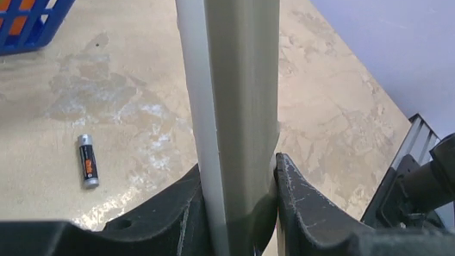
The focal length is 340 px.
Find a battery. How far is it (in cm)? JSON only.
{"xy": [90, 177], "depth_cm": 24.6}
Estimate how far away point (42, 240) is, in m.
0.033
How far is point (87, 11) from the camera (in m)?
0.346
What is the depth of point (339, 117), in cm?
54.9
